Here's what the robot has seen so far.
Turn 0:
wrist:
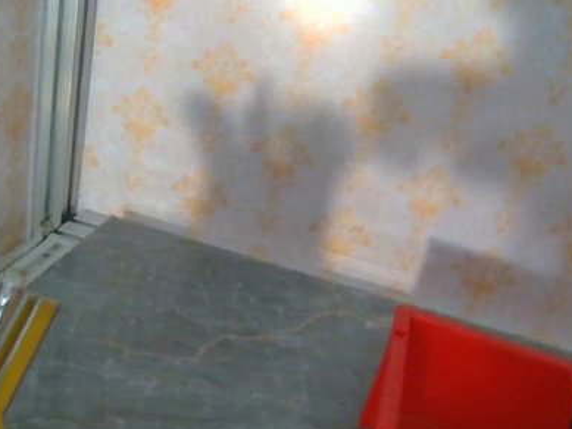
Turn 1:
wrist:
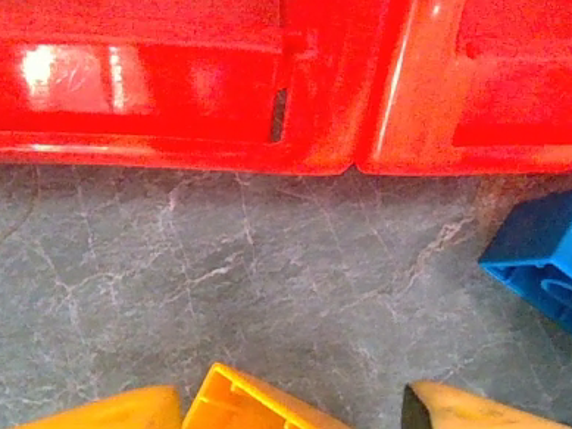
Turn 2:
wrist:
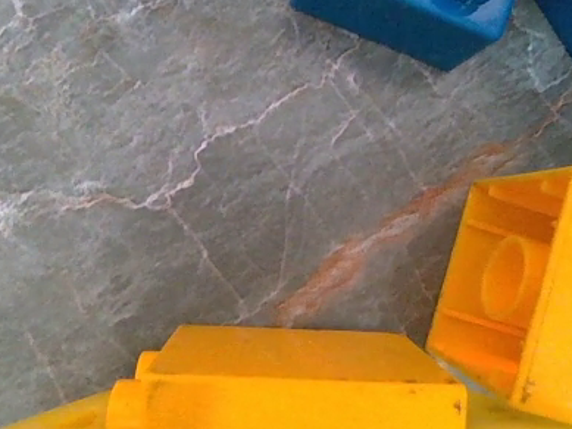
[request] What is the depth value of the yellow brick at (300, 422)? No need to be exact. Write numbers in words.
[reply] Seven centimetres
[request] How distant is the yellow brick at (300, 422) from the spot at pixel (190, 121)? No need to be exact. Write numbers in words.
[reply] Five centimetres
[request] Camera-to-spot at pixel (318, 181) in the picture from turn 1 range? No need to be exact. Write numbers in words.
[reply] Fourteen centimetres
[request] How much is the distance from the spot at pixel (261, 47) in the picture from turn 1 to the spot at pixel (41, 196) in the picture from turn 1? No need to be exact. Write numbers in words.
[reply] Seven centimetres
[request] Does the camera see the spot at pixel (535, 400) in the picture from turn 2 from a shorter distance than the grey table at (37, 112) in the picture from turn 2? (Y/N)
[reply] Y
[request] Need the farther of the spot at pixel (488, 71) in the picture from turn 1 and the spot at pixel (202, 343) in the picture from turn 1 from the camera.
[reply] The spot at pixel (202, 343) in the picture from turn 1
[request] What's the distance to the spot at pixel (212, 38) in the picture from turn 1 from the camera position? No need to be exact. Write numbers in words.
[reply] Nine centimetres
